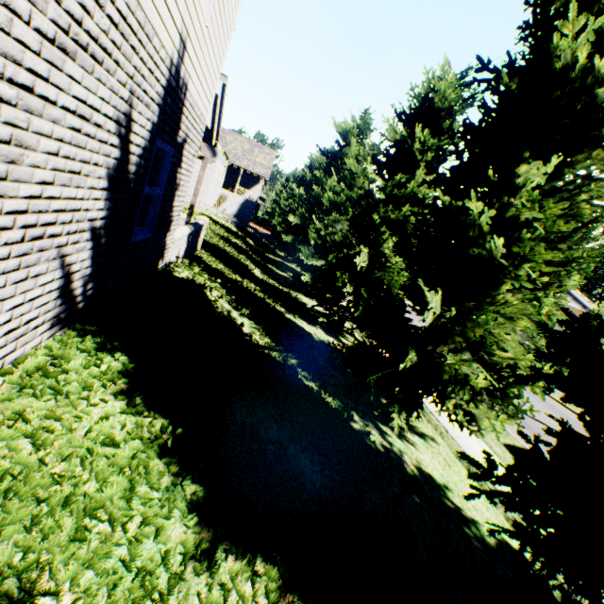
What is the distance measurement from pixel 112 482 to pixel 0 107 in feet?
8.03

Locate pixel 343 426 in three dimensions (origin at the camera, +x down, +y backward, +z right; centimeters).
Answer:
(219, -533, 72)

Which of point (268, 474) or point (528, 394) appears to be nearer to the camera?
point (268, 474)

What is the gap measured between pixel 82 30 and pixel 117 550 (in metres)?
3.63

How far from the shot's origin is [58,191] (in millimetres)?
2588

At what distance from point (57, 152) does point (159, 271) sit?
4.83 m

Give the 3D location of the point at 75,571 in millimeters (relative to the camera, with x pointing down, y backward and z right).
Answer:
(1349, -1512, -1136)

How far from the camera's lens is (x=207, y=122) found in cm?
694

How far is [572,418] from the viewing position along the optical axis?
48.1ft

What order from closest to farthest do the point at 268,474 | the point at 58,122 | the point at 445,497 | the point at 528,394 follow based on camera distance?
the point at 58,122 < the point at 268,474 < the point at 445,497 < the point at 528,394

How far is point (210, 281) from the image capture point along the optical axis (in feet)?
27.2

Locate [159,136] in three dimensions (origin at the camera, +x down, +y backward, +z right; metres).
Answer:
(-2.41, -4.40, -2.08)

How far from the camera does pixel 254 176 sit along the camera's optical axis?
41.4 m

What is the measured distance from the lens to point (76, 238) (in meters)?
3.12

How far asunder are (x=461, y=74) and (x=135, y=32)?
11581 millimetres

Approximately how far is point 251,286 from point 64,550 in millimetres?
11078

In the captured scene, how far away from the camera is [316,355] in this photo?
8.70 metres

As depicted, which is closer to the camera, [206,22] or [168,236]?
[206,22]

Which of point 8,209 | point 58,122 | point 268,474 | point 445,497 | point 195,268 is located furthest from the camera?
point 195,268

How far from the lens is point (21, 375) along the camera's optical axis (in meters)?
2.65

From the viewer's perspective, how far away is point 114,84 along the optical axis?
9.44 ft

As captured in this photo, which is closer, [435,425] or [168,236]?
[168,236]

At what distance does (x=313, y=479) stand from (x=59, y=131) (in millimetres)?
4269
